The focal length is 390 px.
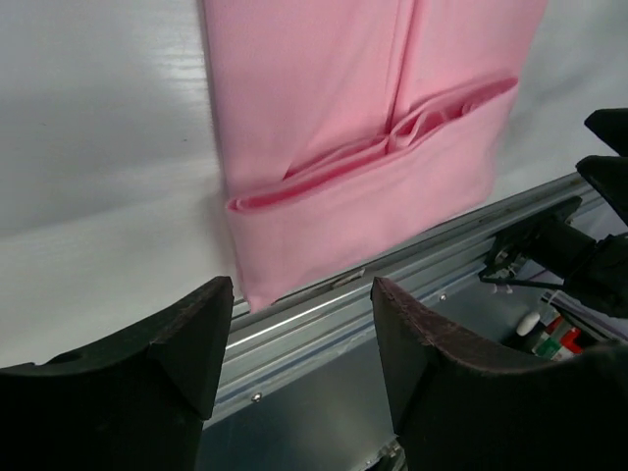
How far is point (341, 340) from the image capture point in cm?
35.9

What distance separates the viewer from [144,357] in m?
0.07

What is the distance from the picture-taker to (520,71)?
278 mm

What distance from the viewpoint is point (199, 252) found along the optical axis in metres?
0.20

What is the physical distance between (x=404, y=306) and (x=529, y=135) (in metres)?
0.32

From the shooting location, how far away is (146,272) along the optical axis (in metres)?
0.19

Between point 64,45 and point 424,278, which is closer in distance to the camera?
point 64,45

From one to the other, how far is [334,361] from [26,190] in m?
0.30

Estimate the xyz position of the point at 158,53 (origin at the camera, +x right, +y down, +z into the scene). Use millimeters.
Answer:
(-58, -68, 138)

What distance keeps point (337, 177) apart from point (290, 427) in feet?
1.00

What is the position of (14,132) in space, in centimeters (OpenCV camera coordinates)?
(-10.1, -3.6, 12.7)

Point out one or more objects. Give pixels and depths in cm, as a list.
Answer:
- pink t-shirt (373,157): 22.8 cm

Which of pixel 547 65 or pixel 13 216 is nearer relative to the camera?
pixel 13 216

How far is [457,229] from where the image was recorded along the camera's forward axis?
1.241ft

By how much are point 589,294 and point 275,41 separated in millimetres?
452

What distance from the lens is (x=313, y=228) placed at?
0.23 metres

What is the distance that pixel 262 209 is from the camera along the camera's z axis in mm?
196

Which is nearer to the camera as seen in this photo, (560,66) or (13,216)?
(13,216)
